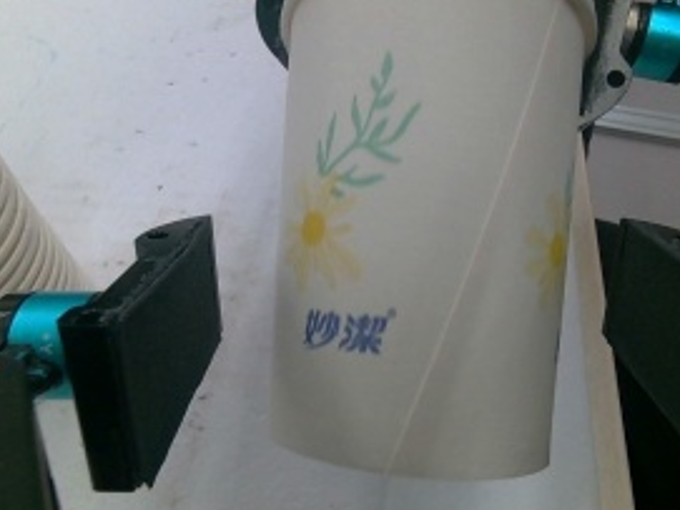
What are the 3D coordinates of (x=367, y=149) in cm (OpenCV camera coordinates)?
(0.4, -1.4, 7.3)

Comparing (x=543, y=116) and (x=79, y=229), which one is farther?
(x=79, y=229)

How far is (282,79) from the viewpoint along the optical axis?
31.8 centimetres

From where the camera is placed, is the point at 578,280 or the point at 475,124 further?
the point at 578,280

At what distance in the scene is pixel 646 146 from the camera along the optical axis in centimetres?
105.2

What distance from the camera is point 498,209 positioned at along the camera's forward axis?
0.240ft

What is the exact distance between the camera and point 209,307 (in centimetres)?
10.0

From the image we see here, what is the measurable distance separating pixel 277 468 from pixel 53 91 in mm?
254

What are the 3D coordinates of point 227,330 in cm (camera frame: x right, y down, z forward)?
(-4.6, 3.1, 22.5)

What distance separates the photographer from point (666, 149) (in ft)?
3.433

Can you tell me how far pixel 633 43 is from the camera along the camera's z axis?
0.379 ft

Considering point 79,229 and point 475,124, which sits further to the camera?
point 79,229

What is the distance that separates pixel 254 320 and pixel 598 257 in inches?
6.05

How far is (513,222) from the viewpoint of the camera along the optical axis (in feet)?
0.242

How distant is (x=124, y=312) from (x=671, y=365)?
0.079m

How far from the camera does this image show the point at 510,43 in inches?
2.89

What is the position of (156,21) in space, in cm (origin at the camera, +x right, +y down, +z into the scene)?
(-12.0, -15.3, 35.8)

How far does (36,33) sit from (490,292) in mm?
383

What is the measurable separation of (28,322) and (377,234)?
5.2cm

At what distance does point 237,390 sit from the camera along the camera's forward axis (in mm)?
209

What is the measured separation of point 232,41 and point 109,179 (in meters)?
0.126

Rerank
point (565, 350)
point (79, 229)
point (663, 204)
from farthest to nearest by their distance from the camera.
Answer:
point (663, 204)
point (79, 229)
point (565, 350)

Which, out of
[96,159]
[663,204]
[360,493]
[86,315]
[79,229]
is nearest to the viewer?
[86,315]
